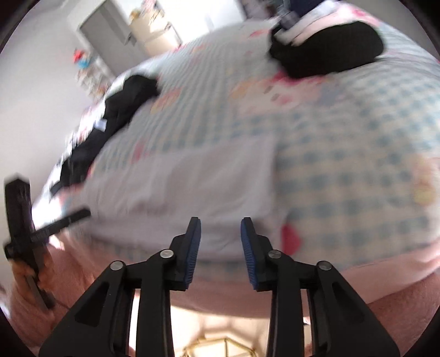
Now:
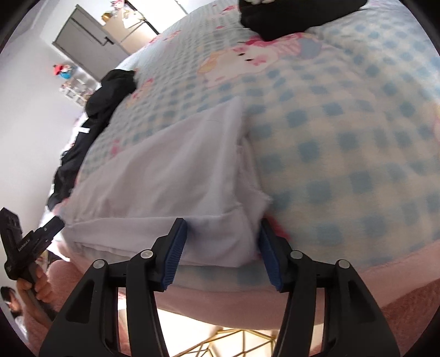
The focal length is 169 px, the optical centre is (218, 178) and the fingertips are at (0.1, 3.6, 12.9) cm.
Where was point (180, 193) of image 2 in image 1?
[221, 201]
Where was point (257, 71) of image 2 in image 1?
[284, 110]
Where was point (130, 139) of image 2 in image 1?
[159, 146]
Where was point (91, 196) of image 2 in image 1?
[116, 192]
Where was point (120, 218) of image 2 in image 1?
[156, 216]
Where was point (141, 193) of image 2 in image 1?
[180, 197]
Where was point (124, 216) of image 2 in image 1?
[159, 216]
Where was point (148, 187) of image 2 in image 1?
[189, 193]
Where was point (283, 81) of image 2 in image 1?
[305, 125]
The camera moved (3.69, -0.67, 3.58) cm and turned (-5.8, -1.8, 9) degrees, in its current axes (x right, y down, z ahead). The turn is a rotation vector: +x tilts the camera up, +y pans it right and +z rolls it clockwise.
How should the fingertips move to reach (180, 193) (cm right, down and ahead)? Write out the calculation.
Match in image 1: (221, 201)
Lens distortion: small
With the camera's turn undone = (221, 201) rotated by (5.8, 1.8, -9) degrees = (228, 183)
Disparity in x = 228 - 180 = 48 px
Pixels from centre = 228 - 218 = 10 px
Depth = (focal length * move right - pixels from centre * move ahead) / disparity = (169 * 3.69 - 10 * 3.58) / 48 = (623.61 - 35.8) / 48 = 587.81 / 48 = 12.2 cm
Right of the camera = (x - centre x) * depth / focal length = (180 - 218) * 12.2 / 169 = -2.7 cm
Down from the camera = (y - centre y) * depth / focal length = (193 - 178) * 12.2 / 169 = 1.1 cm
Offset = (right, down, depth) - fingertips = (-2.7, 1.1, 12.2) - (0.1, 3.6, 12.9) = (-2.8, -2.5, -0.7) cm
Between the fingers? no
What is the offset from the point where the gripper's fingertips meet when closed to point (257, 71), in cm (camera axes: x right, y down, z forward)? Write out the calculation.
Match in image 1: (284, 110)
Lens distortion: too large to triangulate
Depth by eye ≈ 17.1 cm
Right of the camera ≈ 4.7 cm
Down from the camera ≈ -13.1 cm
Offset = (right, down, depth) - fingertips = (4.7, -13.1, 17.1) - (0.1, 3.6, 12.9) = (4.6, -16.7, 4.2) cm
Between the fingers? no
